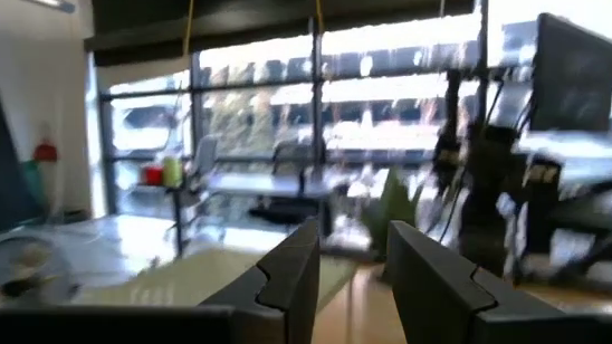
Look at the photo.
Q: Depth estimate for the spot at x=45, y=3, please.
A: It's roughly 130.2 inches from the lens.
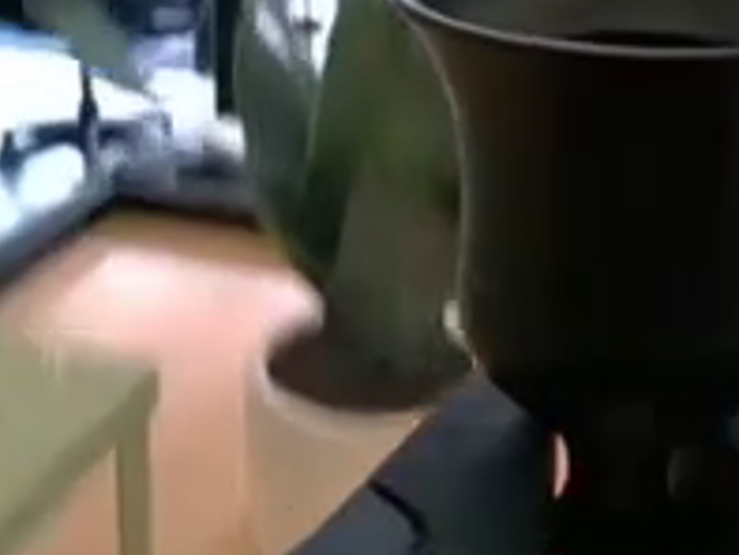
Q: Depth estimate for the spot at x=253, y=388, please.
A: It's roughly 17.4 inches from the lens.
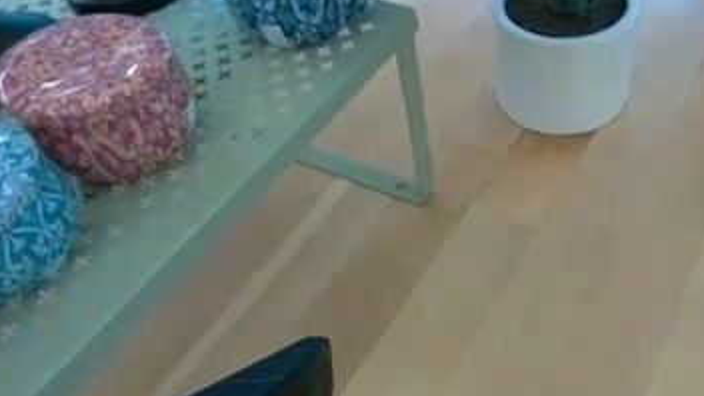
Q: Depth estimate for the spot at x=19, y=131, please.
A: It's roughly 9.7 inches from the lens.
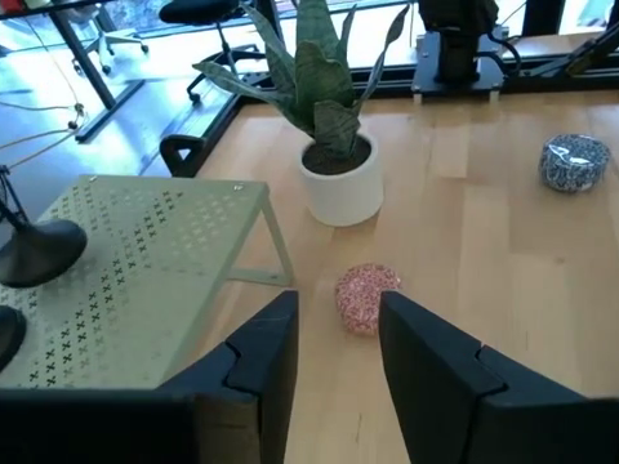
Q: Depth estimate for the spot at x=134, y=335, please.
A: It's roughly 10.7 inches from the lens.
